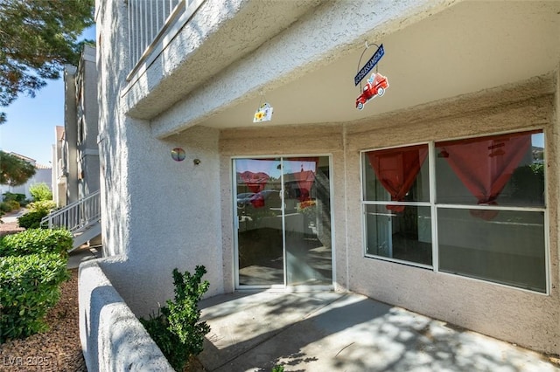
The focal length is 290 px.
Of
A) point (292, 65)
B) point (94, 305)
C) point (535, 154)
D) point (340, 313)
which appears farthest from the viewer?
point (340, 313)

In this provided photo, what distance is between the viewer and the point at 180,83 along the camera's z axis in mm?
3314

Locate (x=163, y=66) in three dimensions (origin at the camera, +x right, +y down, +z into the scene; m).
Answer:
(-1.28, -1.31, 3.16)

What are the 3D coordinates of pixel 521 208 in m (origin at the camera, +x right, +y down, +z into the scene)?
(3.06, 0.28, 3.67)

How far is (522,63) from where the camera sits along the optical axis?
2953 millimetres

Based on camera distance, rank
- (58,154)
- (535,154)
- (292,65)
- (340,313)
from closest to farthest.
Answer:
1. (292,65)
2. (535,154)
3. (340,313)
4. (58,154)

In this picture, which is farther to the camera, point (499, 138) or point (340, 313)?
point (340, 313)

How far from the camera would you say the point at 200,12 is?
2.48m

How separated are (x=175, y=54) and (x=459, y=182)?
13.5 feet

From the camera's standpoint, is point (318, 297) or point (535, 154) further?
point (318, 297)

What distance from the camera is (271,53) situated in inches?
93.3

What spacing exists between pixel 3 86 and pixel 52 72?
254 centimetres

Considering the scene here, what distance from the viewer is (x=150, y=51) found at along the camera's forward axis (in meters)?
3.68

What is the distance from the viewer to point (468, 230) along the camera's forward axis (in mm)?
4215

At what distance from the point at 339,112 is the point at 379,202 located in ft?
5.78

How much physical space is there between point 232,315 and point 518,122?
16.0ft

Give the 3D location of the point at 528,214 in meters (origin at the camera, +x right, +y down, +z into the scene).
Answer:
(3.13, 0.36, 3.64)

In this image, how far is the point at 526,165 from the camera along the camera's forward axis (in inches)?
145

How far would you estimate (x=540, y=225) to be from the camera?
3.57m

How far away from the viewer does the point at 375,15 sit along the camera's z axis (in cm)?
169

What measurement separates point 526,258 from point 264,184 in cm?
419

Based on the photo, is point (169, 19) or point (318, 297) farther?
point (318, 297)

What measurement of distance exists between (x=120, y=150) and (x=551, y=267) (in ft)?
20.3
